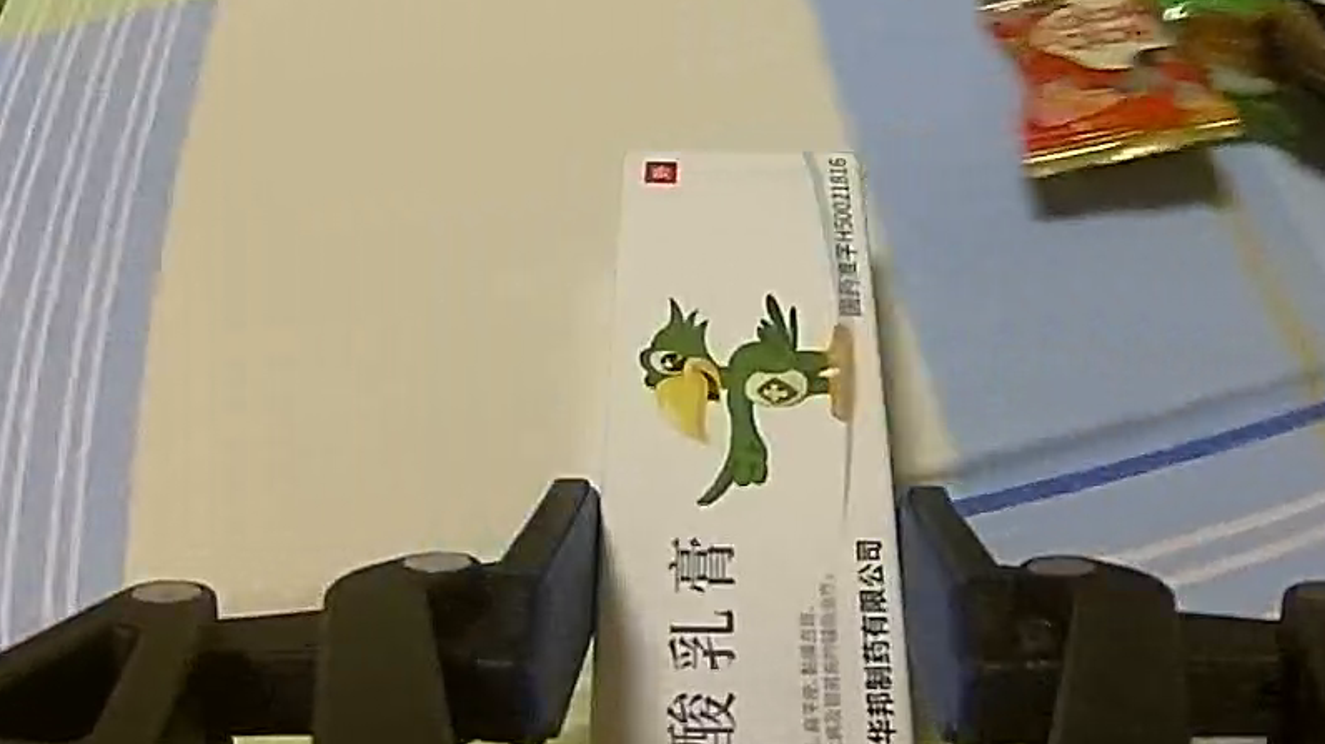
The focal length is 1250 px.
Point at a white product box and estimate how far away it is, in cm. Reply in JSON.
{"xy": [754, 719], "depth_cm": 12.9}
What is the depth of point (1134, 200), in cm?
24.2
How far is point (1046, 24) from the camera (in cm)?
25.3
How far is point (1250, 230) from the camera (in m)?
0.24
